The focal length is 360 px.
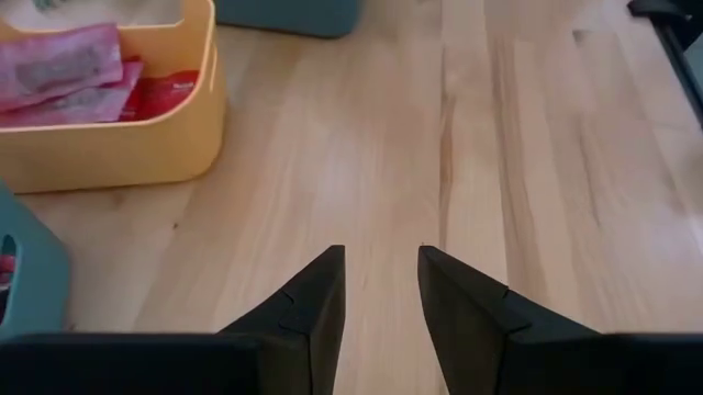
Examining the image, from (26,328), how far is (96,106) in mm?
164

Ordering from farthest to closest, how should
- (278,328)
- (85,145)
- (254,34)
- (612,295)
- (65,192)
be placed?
(254,34), (65,192), (612,295), (85,145), (278,328)

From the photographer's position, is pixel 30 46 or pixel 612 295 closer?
pixel 612 295

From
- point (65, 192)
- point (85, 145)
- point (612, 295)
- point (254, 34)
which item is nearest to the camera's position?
point (85, 145)

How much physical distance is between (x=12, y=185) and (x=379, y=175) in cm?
25.8

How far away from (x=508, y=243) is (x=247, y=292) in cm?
18.1

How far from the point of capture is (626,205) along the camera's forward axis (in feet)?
0.875

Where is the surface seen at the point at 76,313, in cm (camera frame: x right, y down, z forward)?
(-17.5, 7.1, 22.1)

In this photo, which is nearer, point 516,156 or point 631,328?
point 631,328

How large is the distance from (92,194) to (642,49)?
20.56 inches

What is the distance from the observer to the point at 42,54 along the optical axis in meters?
0.280

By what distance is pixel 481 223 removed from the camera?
25.8 cm

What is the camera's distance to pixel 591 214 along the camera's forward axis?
0.263m

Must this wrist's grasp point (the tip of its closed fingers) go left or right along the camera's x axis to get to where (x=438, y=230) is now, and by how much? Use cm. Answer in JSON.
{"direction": "right", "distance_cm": 5.0}

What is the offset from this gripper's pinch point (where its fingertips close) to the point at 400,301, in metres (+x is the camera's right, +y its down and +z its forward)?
(0.019, 0.045, 0.119)

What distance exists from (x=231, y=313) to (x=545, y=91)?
0.325 meters

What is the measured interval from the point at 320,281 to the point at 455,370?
3.6 centimetres

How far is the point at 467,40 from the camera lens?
0.365m

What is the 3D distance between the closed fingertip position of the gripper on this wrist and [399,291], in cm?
13.0

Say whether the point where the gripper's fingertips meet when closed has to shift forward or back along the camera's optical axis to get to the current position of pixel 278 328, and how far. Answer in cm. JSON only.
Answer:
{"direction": "back", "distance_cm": 5.1}

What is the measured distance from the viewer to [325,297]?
0.232 feet

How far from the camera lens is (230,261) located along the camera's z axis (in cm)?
24.0

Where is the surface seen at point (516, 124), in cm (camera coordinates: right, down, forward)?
(14.0, -6.7, 30.7)

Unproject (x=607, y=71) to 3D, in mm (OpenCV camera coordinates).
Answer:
(246, -126, 342)

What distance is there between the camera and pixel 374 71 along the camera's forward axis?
0.339 m

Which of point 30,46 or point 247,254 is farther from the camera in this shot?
point 30,46

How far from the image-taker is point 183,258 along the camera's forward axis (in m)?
0.241
